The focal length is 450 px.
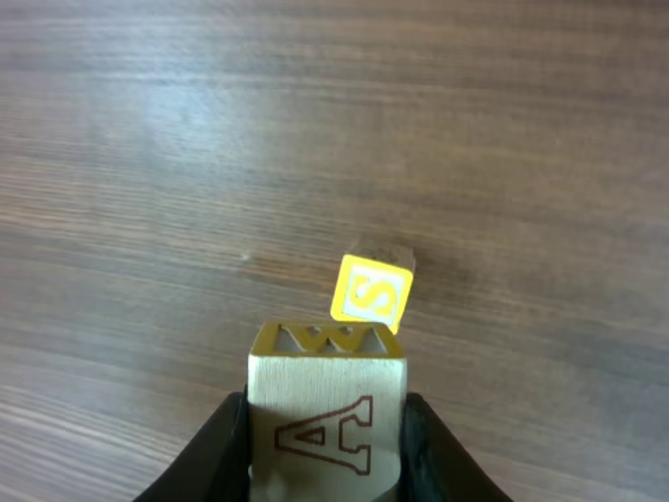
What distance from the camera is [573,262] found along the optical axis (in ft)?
0.748

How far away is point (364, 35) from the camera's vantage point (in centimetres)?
22.8

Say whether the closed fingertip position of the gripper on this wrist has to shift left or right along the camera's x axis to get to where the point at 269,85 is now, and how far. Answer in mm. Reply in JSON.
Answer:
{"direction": "left", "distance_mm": 33}

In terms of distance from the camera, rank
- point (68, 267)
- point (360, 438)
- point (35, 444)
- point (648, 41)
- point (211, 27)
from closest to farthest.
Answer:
point (360, 438), point (648, 41), point (211, 27), point (68, 267), point (35, 444)

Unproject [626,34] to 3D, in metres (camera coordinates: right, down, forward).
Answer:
(0.133, -0.098, 0.205)

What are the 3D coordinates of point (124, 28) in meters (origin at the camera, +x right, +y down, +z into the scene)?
(-0.119, -0.127, 0.253)

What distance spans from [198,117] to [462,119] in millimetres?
144

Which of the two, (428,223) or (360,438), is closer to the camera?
(360,438)

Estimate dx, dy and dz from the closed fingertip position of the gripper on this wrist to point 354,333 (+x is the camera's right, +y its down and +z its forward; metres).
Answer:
(0.006, -0.017, 0.003)

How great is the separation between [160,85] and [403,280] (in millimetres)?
180

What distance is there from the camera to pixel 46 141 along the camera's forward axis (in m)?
0.277

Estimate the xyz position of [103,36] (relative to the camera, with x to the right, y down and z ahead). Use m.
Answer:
(-0.133, -0.124, 0.257)

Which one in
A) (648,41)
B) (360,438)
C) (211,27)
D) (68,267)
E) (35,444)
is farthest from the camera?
(35,444)

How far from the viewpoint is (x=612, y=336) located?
0.231 metres

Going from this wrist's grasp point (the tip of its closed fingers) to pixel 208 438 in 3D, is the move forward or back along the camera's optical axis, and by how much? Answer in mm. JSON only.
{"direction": "back", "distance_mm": 24}

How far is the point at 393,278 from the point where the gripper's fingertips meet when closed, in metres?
0.099

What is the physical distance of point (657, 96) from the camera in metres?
0.207

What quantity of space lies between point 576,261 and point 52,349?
33.3 cm

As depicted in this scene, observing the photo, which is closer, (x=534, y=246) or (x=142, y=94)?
(x=534, y=246)

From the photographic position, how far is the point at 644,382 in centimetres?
23.2

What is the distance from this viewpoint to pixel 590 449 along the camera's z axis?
0.244 metres

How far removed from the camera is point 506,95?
220 millimetres

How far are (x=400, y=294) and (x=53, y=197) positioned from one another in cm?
23.4

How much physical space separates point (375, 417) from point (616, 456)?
226 millimetres

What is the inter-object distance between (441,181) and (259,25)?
126mm

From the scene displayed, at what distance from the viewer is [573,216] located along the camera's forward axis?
0.734 ft
